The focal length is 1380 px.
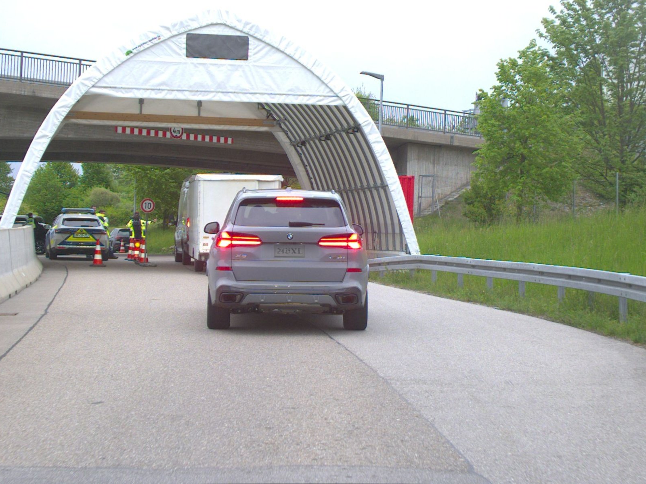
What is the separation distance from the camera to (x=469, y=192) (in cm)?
6719

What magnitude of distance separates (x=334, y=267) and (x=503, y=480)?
8010 millimetres

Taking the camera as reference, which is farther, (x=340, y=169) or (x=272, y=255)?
(x=340, y=169)

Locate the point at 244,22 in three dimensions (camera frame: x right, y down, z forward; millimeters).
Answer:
(-2005, -5580, 35286)

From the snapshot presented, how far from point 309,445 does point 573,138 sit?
129 ft

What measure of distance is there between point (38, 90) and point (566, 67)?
65.2ft

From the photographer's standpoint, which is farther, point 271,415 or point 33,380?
point 33,380

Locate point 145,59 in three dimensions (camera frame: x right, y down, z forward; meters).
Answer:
(-4.46, -4.58, 34.77)

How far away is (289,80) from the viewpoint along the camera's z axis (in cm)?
3557

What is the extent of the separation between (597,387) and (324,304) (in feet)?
15.0

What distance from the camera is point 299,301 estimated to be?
15876mm

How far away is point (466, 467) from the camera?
8.39 metres

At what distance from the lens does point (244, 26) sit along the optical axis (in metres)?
35.3

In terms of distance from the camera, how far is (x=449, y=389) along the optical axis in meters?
11.9

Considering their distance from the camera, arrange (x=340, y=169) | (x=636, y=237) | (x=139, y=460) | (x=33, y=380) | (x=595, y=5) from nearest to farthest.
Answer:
(x=139, y=460) < (x=33, y=380) < (x=636, y=237) < (x=340, y=169) < (x=595, y=5)

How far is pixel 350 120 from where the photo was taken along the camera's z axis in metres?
38.9

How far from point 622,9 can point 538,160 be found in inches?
329

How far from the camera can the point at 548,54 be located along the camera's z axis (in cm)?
4698

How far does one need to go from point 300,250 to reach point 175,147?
1924 inches

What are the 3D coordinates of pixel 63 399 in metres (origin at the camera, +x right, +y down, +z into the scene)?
(-2.04, 1.23, 10.86)

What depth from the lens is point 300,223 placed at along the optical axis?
16104 millimetres

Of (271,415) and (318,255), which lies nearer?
(271,415)

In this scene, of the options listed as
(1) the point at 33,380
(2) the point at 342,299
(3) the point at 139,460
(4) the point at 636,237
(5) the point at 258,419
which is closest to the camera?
(3) the point at 139,460
